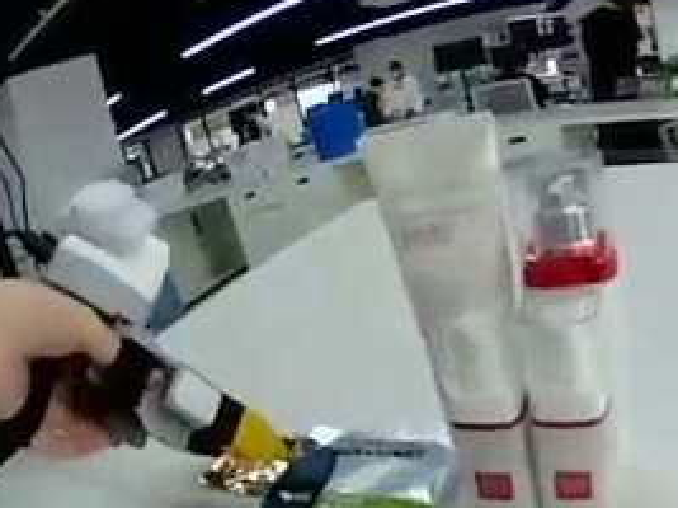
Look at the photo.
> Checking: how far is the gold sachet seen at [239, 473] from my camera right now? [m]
0.340 meters
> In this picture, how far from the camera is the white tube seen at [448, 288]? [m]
0.222 meters
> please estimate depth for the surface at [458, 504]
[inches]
9.7 inches
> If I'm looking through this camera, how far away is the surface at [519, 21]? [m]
4.463 meters
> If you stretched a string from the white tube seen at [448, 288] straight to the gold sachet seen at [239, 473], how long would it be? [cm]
21.3 centimeters
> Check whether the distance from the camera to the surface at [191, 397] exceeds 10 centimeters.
Yes
